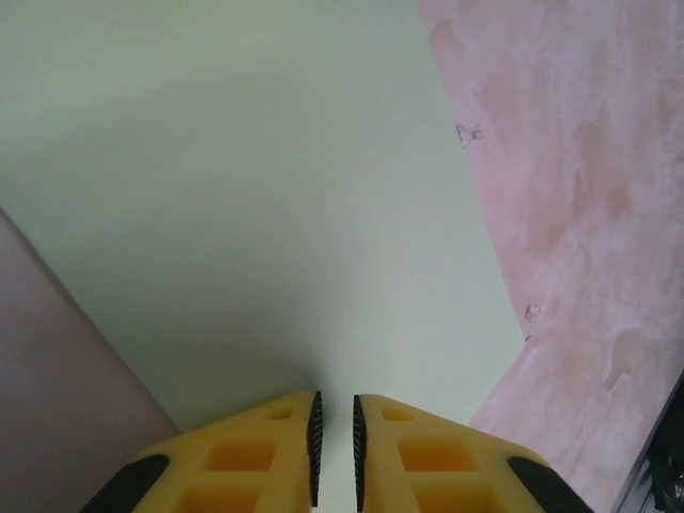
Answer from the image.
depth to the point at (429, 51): 10.9 centimeters.
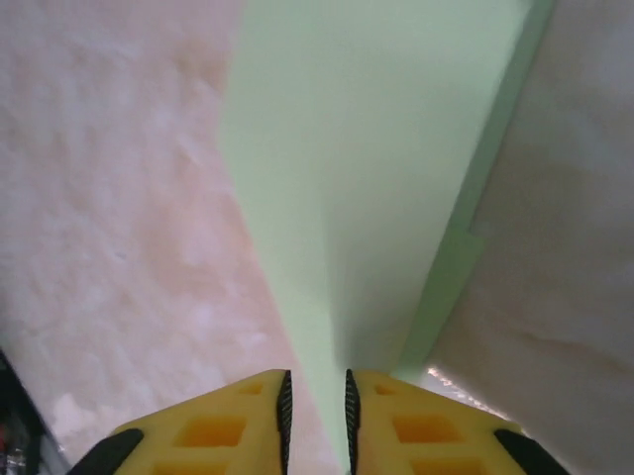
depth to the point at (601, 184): 8.0 centimeters.
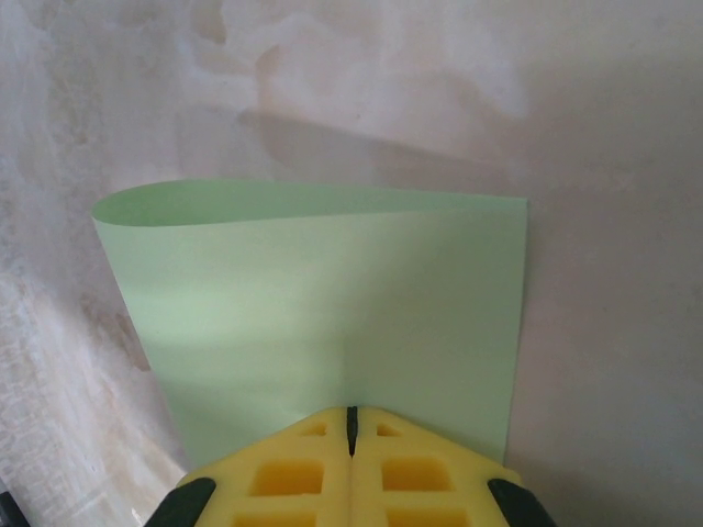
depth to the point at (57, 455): 27.7 centimeters.
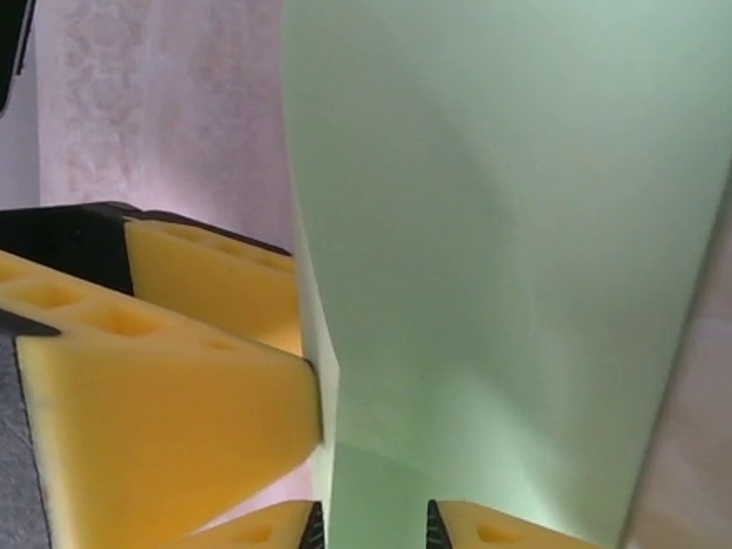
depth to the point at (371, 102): 13.8 centimeters.
